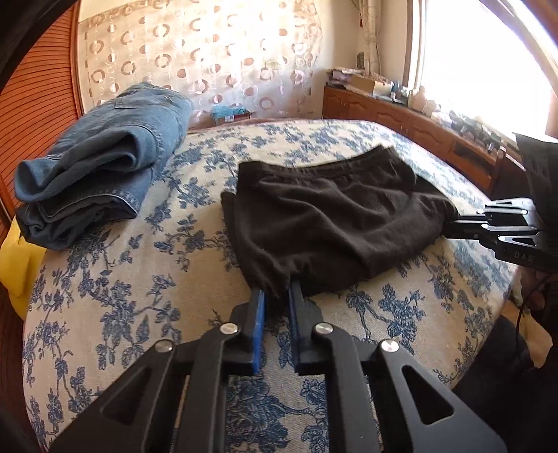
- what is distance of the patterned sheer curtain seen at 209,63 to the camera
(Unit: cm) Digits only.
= 139.6
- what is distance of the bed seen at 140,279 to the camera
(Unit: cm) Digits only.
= 13.5
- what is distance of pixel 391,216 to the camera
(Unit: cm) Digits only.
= 15.4
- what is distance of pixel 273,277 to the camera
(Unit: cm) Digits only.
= 11.9
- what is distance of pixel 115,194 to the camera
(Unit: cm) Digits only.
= 14.6
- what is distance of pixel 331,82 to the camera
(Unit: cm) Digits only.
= 180.0
